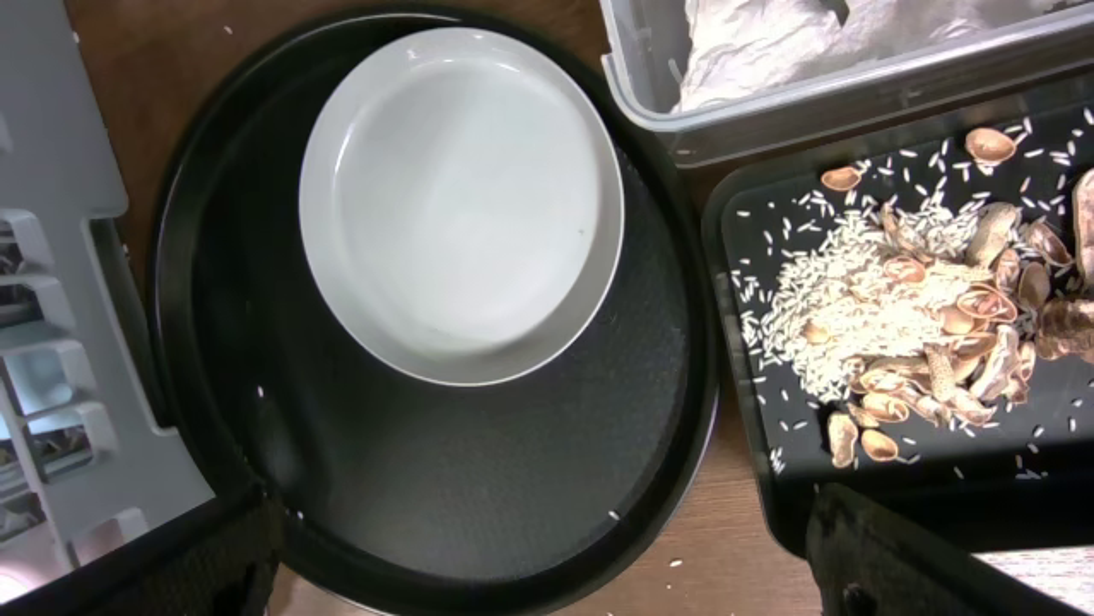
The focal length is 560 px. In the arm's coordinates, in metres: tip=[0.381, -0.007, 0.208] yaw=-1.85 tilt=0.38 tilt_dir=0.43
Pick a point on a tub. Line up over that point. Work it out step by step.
Tub: at (821, 94)
Going straight down, the gripper lands at: (645, 317)
Offset right in the picture ≈ 0.076 m
Offset up in the picture ≈ 0.107 m
Picture right, in the arm's axes = (cos(yaw), sin(yaw)) = (cos(-1.85), sin(-1.85)) = (-0.276, -0.961)
Picture up, in the arm's axes = (-sin(yaw), cos(yaw)) = (0.961, -0.276)
Move = offset right * picture right + offset up * picture up = 0.076 * (-0.276, -0.961) + 0.107 * (0.961, -0.276) = (0.082, -0.103) m
Goal = tip + move = (0.381, -0.007) + (0.082, -0.103) = (0.463, -0.110) m
Length of the move = sqrt(0.082^2 + (-0.103)^2) = 0.132 m
Already lined up (within 0.02 m)? 0.132 >= 0.02, so no
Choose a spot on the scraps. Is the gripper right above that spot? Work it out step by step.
Scraps: at (906, 325)
Going straight down, the gripper lands at: (645, 317)
Offset right in the picture ≈ 0.123 m
Offset up in the picture ≈ 0.003 m
Picture right, in the arm's axes = (cos(yaw), sin(yaw)) = (cos(-1.85), sin(-1.85)) = (-0.276, -0.961)
Picture up, in the arm's axes = (-sin(yaw), cos(yaw)) = (0.961, -0.276)
Move = offset right * picture right + offset up * picture up = 0.123 * (-0.276, -0.961) + 0.003 * (0.961, -0.276) = (-0.031, -0.119) m
Goal = tip + move = (0.381, -0.007) + (-0.031, -0.119) = (0.350, -0.126) m
Length of the move = sqrt((-0.031)^2 + (-0.119)^2) = 0.123 m
Lined up (within 0.02 m)? 0.123 >= 0.02, so no
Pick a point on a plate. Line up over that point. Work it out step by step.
Plate: at (460, 195)
Going straight down, the gripper lands at: (645, 317)
Offset right in the picture ≈ -0.105 m
Offset up in the picture ≈ 0.066 m
Picture right, in the arm's axes = (cos(yaw), sin(yaw)) = (cos(-1.85), sin(-1.85)) = (-0.276, -0.961)
Picture up, in the arm's axes = (-sin(yaw), cos(yaw)) = (0.961, -0.276)
Move = offset right * picture right + offset up * picture up = -0.105 * (-0.276, -0.961) + 0.066 * (0.961, -0.276) = (0.092, 0.083) m
Goal = tip + move = (0.381, -0.007) + (0.092, 0.083) = (0.473, 0.076) m
Length of the move = sqrt(0.092^2 + 0.083^2) = 0.124 m
Already lined up (within 0.02 m)? 0.124 >= 0.02, so no
